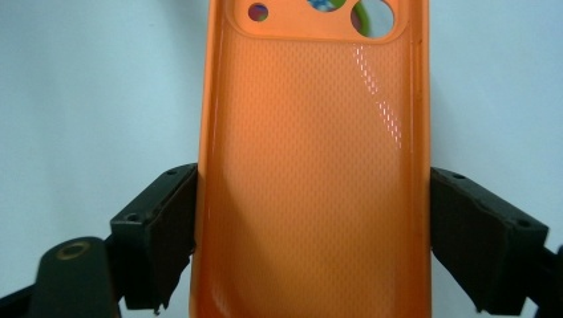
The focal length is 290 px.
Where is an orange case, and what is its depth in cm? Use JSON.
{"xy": [314, 248], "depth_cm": 8.5}
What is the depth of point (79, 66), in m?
0.174
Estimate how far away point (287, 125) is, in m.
0.090
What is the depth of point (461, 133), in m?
0.169
